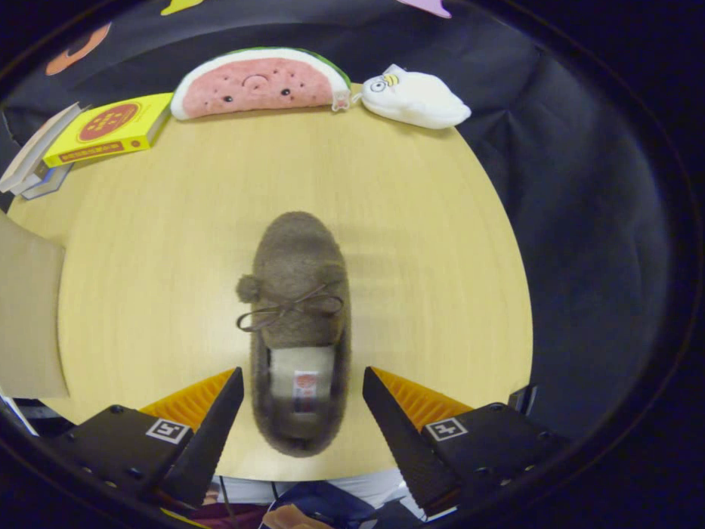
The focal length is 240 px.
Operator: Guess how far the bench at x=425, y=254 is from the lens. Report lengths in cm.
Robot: Around 29.3 cm.
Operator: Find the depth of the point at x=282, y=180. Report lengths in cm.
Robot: Around 28.4 cm.
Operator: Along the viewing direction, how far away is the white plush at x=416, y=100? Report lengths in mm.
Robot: Around 305 mm.
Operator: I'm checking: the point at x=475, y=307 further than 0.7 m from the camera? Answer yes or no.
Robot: No.
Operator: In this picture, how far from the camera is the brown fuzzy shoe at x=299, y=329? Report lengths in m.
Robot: Around 0.154 m.
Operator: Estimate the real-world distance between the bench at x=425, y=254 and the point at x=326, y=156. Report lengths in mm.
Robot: Around 203 mm.
